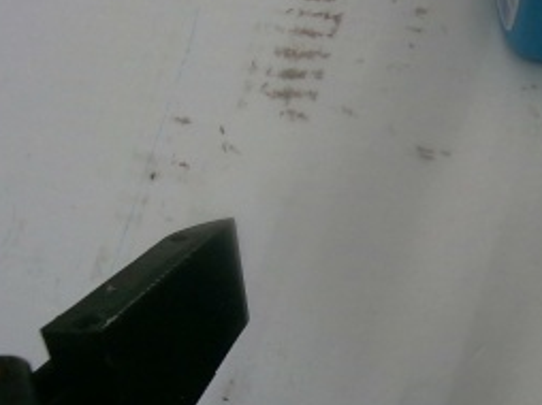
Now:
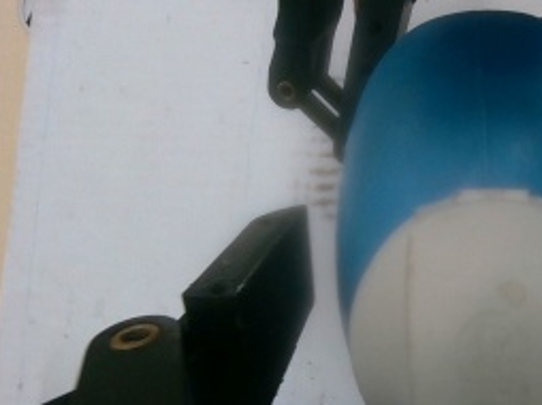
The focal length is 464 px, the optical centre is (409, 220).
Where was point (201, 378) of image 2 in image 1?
on the gripper
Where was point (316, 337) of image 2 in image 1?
hidden
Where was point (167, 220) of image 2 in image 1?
[61, 98]
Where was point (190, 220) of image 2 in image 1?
[94, 101]
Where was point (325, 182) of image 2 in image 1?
[294, 67]
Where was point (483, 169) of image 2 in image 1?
moved
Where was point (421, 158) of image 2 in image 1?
moved
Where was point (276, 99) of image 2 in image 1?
moved
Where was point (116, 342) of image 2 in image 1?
on the gripper
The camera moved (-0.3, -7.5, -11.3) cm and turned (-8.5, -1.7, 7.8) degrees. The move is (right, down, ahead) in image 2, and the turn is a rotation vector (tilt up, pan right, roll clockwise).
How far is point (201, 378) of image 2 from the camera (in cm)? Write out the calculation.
In image 1: it moves with the camera, so can't triangulate
Depth ≈ 8.5 cm
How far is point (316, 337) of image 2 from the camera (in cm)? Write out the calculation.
In image 1: hidden, so can't triangulate
Depth ≈ 33.4 cm
